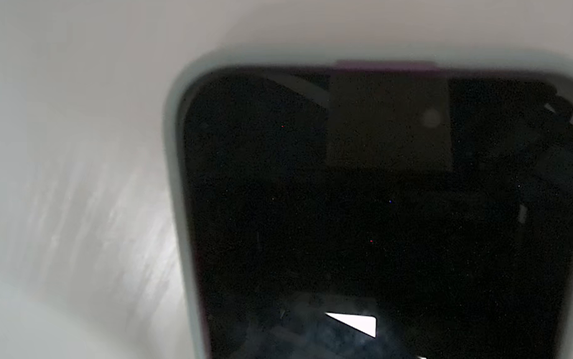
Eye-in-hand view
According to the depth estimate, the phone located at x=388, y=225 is 3.2 inches from the camera.
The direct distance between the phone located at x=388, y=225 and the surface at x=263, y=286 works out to 1.2 inches.
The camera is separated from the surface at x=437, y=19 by 2.8 inches.
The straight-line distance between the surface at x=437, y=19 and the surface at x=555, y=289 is 2.2 inches.
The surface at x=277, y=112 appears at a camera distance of 3.2 inches.
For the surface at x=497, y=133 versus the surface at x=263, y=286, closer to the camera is the surface at x=497, y=133.
